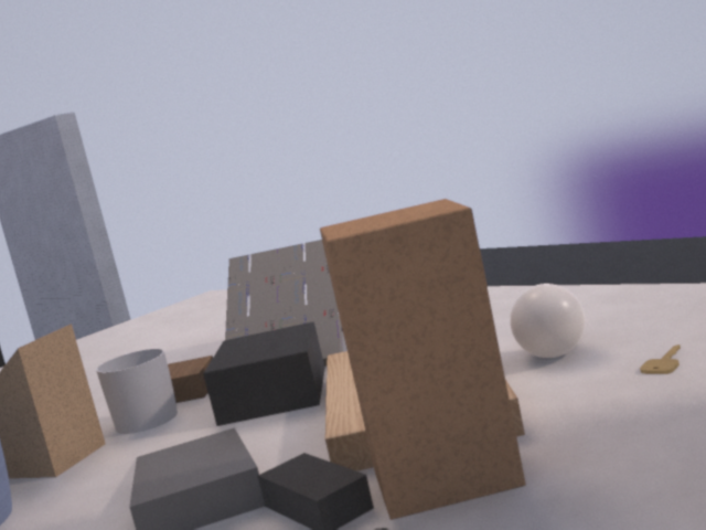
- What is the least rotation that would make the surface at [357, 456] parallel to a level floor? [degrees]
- roughly 90°
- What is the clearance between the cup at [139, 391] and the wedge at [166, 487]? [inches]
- roughly 2.3 inches
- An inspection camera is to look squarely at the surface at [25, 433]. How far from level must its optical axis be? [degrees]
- roughly 0°
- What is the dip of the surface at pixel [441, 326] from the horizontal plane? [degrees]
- roughly 90°
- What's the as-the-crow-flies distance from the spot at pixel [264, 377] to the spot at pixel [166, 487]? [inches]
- roughly 6.4 inches
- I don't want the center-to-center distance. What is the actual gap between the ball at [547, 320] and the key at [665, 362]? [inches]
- roughly 2.2 inches
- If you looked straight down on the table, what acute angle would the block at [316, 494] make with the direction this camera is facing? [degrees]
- roughly 35°
